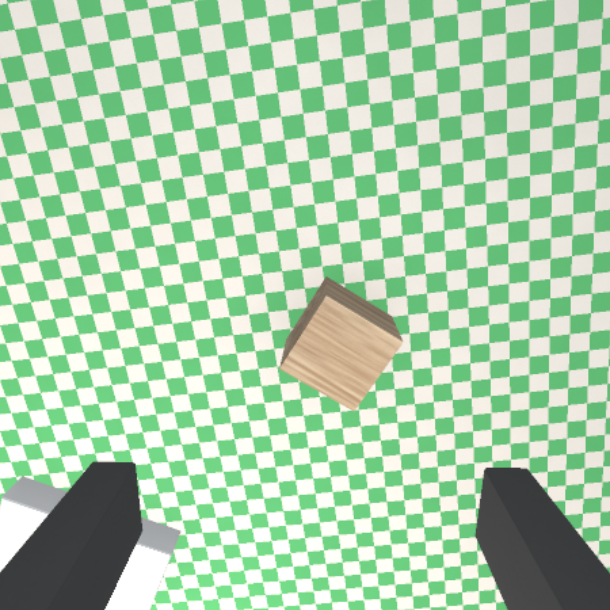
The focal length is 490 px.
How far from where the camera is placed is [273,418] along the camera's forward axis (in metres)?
0.282

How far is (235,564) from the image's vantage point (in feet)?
1.021

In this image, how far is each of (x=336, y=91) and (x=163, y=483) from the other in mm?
240

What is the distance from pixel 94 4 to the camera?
0.757 feet

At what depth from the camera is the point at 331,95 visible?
23.6 centimetres

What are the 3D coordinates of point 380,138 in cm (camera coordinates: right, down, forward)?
(3.6, -8.0, 24.0)

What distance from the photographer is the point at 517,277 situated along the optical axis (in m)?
0.255

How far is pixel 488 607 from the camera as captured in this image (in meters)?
0.313

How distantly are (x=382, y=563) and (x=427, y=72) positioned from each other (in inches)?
11.09

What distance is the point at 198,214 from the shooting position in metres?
0.254

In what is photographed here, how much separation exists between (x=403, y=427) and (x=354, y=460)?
3.5 centimetres

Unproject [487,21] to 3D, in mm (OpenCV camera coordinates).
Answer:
(82, -127, 226)

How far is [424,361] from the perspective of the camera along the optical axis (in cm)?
26.9

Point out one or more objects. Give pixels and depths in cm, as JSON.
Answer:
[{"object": "cube", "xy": [340, 344], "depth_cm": 22.5}]

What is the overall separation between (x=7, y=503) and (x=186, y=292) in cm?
16.1
